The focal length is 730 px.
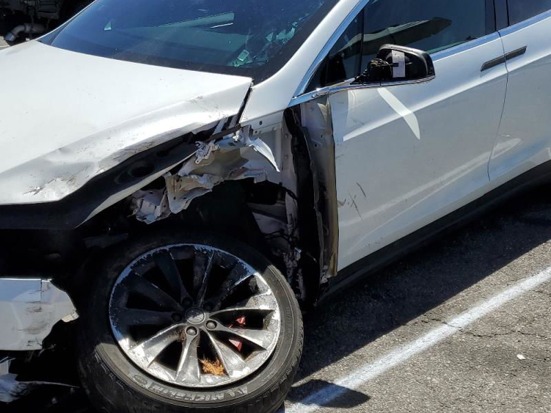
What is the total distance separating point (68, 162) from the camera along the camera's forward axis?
7.69 ft

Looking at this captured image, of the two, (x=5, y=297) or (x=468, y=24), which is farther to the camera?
(x=468, y=24)

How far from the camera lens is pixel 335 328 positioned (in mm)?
3397

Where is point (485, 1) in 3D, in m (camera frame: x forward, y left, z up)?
(3.66, -1.04, 1.03)

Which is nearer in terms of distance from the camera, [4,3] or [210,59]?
[210,59]

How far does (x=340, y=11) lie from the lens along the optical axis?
118 inches

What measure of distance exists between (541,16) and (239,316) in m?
2.48

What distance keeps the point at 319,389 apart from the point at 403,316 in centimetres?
75

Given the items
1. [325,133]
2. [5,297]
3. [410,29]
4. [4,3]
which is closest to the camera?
[5,297]

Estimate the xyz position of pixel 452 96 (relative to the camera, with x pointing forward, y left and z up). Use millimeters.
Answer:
(3344, -801, 504)

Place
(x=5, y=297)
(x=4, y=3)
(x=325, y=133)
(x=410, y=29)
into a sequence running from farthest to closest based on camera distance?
(x=4, y=3)
(x=410, y=29)
(x=325, y=133)
(x=5, y=297)

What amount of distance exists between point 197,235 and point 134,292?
0.32 metres

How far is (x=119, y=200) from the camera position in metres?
2.41

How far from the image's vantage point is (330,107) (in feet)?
9.26

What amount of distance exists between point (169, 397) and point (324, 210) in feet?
3.10

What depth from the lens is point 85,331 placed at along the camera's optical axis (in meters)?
2.41

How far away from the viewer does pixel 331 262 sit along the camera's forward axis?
9.69 ft

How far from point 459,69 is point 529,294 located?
121cm

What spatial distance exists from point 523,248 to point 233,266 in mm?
2219

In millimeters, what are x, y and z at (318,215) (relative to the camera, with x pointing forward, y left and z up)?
(2875, -167, -35)

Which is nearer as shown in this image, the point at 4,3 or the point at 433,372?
the point at 433,372

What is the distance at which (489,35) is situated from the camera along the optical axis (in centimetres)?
362

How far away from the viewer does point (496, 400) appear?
2911mm
